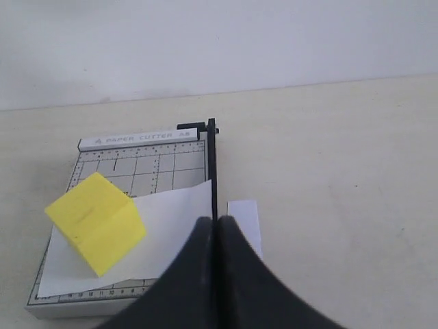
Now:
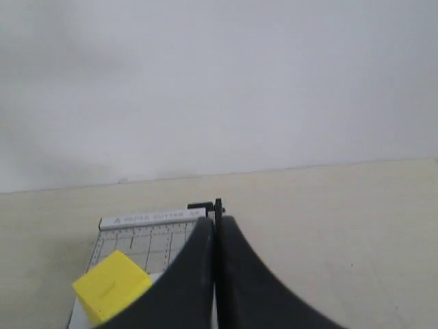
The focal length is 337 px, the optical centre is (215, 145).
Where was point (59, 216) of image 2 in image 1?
[35, 136]
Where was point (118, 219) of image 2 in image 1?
[99, 140]
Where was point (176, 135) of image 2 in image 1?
[164, 45]
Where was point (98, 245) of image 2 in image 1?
[78, 167]
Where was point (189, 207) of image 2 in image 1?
[178, 127]
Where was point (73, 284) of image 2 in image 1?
[46, 209]
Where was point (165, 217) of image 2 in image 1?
[152, 138]
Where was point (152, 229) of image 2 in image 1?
[137, 150]
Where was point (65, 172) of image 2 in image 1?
[38, 87]
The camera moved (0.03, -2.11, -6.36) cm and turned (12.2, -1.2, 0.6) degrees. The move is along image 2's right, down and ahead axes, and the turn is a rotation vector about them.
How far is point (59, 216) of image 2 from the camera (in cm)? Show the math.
Match in image 1: (35, 136)
Lens distortion: small
Without the rotation = (35, 136) rotated by (-12.2, 1.2, -0.6) degrees = (41, 210)
Disparity in x = 41 − 59 = -18 px
Pixels from centre = 41 − 215 = -174 px
Depth = (focal length × move right − pixels from centre × move ahead) / disparity = (337 × 0.03 − (-174) × (-6.36)) / (-18) = (10.11 − 1106.64) / (-18) = -1096.53 / (-18) = 60.9 cm
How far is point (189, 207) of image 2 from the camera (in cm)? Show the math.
Match in image 1: (178, 127)
Lens distortion: small
Without the rotation = (178, 127) rotated by (-12.2, 1.2, -0.6) degrees = (185, 200)
Disparity in y = 200 − 207 = -7 px, too small to triangulate
Depth ≈ 53.4 cm
